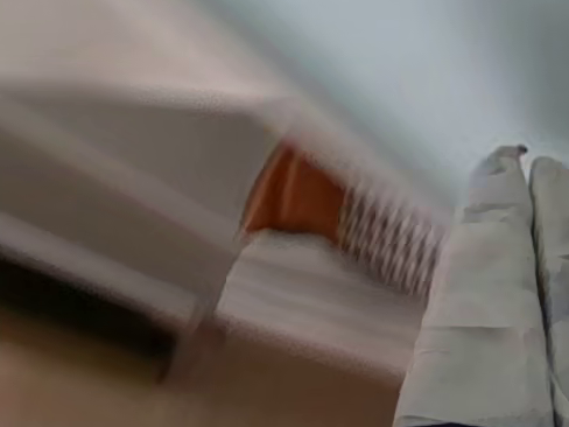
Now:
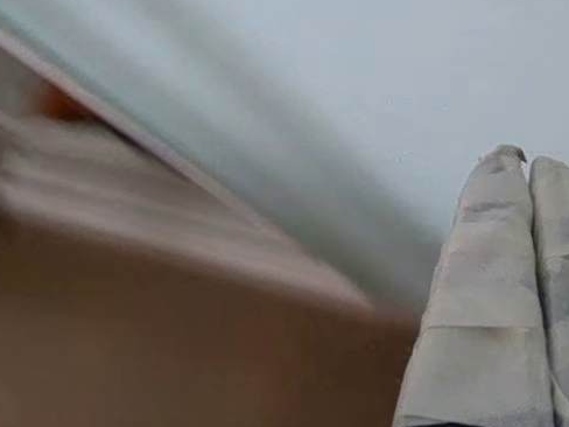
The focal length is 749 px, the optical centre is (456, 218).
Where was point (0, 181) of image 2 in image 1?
[219, 295]
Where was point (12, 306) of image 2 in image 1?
[230, 421]
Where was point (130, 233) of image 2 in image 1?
[340, 350]
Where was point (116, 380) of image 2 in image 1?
out of view
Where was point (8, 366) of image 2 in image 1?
out of view
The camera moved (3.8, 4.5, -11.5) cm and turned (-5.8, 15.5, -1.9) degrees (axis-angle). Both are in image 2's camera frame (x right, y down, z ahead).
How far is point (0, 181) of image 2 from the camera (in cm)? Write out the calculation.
Match in image 1: (219, 295)
Lens distortion: too large to triangulate
Depth by eye ~ 106.2 cm
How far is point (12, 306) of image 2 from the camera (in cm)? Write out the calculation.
Match in image 1: (230, 421)
Lens distortion: too large to triangulate
Depth by eye ~ 108.9 cm
